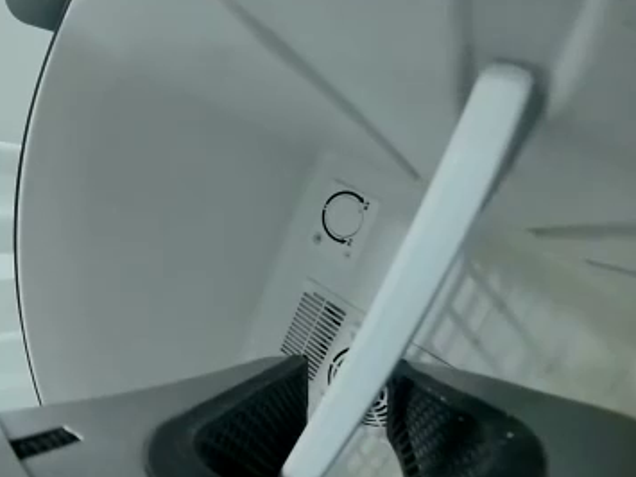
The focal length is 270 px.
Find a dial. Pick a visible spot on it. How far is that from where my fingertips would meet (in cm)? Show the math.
Where the fingertips would meet: at (334, 357), depth: about 10.7 cm
Dial: at (343, 214), depth: about 23.0 cm
Ahead = object depth - fingertip depth = 23.0 - 10.7 = 12.3 cm
Right of the fingertips: about 0.0 cm
Down from the fingertips: about -6.7 cm
Distance = sqrt(ahead^2 + right^2 + down^2) = sqrt(12.3^2 + 0.0^2 + (-6.7)^2) = 14.0 cm
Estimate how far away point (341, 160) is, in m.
0.227
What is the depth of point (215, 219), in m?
0.179
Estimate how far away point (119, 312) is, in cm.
13.9
